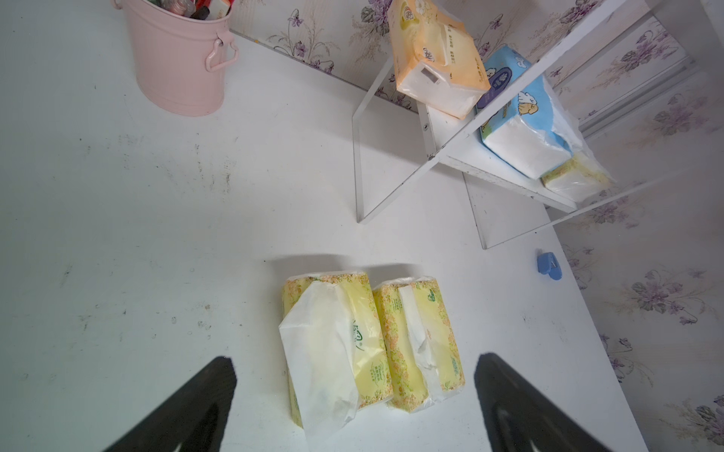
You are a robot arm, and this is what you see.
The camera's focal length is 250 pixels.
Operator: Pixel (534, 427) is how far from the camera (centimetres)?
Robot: 6.6
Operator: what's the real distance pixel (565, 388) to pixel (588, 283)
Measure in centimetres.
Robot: 36.0
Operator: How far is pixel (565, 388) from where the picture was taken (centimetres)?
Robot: 46.1
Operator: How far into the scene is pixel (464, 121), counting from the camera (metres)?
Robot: 0.306
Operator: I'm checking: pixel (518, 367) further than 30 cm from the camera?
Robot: Yes
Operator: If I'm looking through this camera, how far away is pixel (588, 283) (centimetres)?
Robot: 68.8
